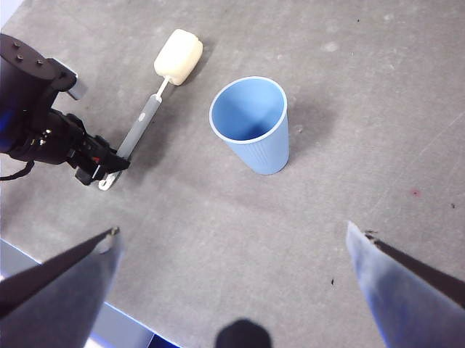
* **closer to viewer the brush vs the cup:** The cup.
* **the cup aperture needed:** 0.08 metres.
